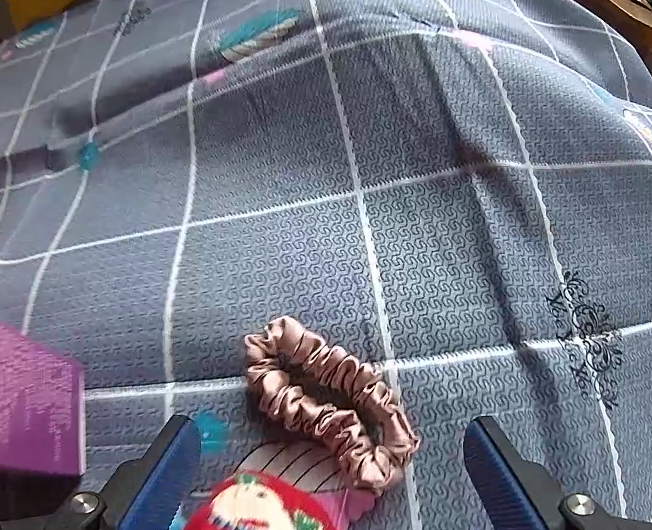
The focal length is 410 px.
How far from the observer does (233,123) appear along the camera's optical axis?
26.6 centimetres

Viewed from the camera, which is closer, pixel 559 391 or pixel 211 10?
pixel 559 391

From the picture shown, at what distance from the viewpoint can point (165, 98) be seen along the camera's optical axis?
0.29 m

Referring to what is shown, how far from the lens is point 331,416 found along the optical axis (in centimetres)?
15.4

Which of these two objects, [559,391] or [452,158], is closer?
[559,391]

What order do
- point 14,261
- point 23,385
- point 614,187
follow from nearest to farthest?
point 23,385, point 614,187, point 14,261

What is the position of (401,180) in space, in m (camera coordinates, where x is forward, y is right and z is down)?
(0.229, 0.043, -0.049)

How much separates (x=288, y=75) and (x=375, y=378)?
0.21 meters

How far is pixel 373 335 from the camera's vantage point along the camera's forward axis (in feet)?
0.62

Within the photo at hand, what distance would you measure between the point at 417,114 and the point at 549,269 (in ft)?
0.39

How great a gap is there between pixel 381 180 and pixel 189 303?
127 mm

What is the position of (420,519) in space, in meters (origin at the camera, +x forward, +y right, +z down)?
(0.145, 0.040, 0.106)

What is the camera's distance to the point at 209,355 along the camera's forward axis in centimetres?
18.9

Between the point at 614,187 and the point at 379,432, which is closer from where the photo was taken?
the point at 379,432

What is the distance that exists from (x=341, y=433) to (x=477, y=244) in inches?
4.76

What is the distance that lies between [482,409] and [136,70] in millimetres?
373

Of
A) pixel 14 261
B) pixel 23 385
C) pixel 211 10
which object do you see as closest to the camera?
pixel 23 385

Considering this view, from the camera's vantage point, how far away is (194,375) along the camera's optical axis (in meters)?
0.18

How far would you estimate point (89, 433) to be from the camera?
0.557ft

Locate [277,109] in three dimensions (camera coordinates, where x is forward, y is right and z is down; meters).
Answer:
(0.259, -0.032, -0.104)

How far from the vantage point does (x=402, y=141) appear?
23.3cm

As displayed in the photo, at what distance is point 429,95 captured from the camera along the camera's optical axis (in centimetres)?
23.0

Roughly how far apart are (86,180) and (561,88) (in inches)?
13.88
